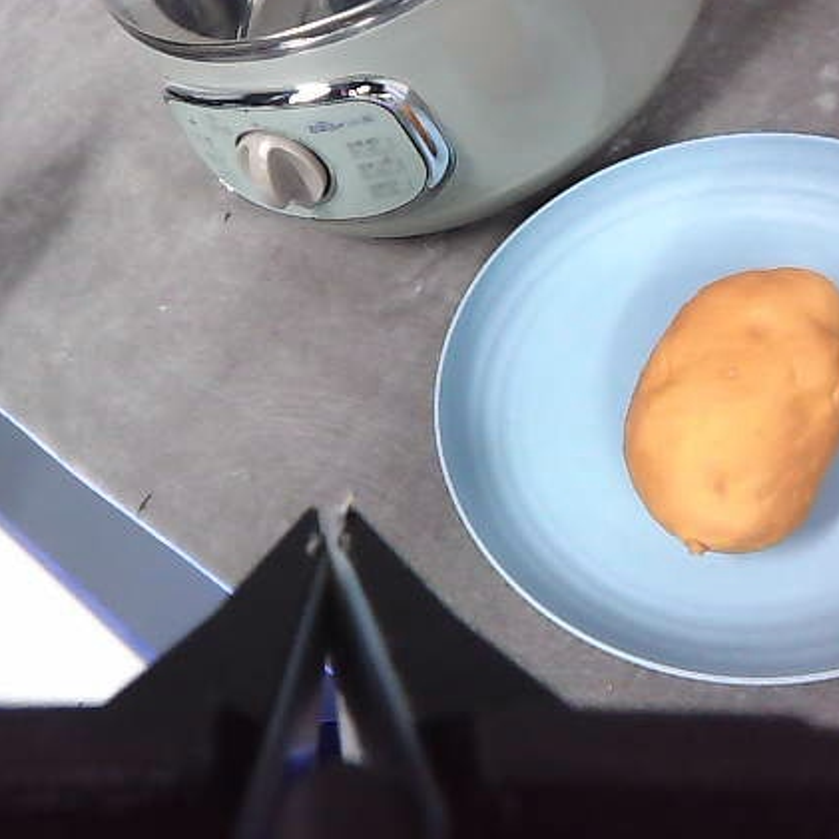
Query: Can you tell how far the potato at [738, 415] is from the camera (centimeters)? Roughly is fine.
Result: around 26 centimeters
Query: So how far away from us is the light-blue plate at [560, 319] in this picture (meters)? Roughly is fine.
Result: around 0.36 meters
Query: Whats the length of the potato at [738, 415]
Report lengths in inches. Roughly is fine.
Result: around 4 inches
